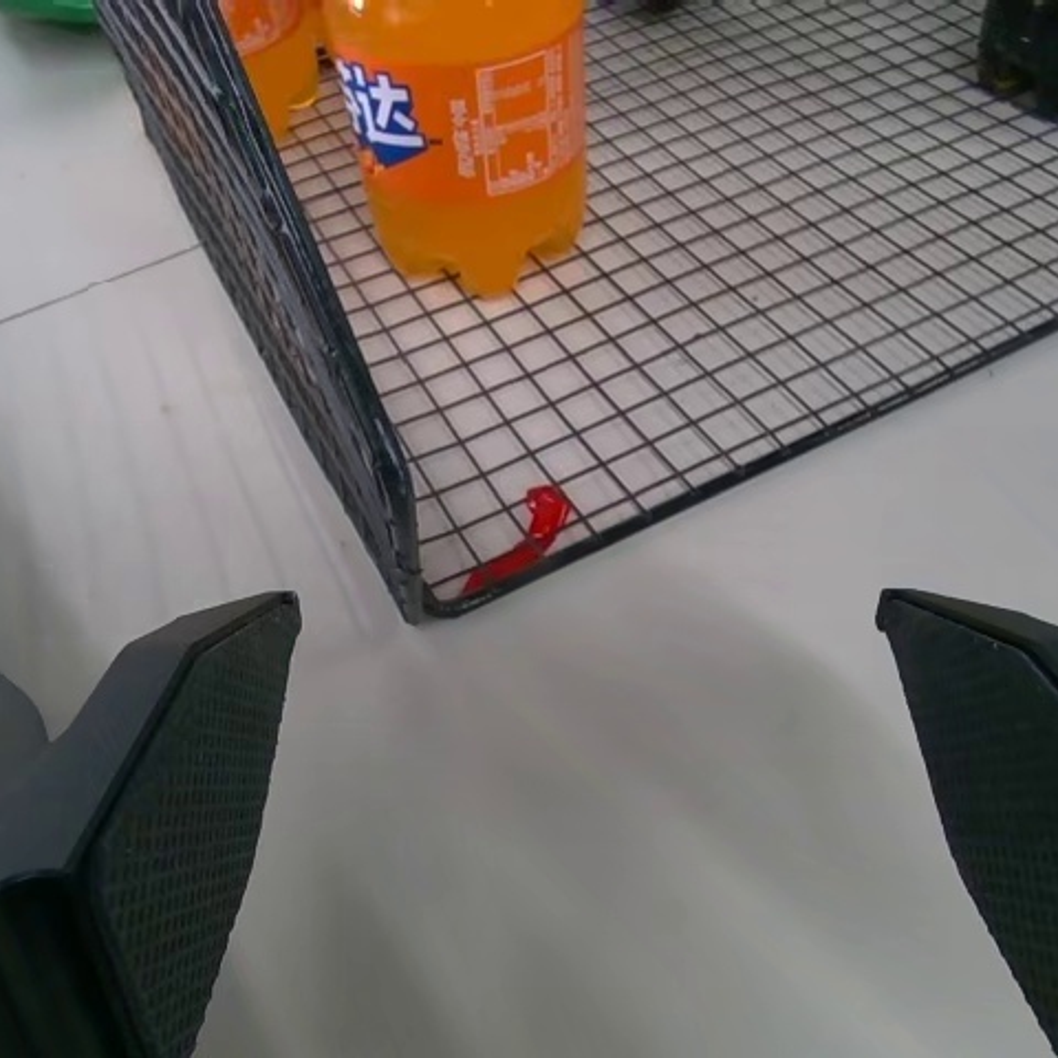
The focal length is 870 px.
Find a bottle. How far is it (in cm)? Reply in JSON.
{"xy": [463, 89], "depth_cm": 20.1}
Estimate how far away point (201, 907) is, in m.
0.073
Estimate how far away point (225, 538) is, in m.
0.204
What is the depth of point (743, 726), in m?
0.162
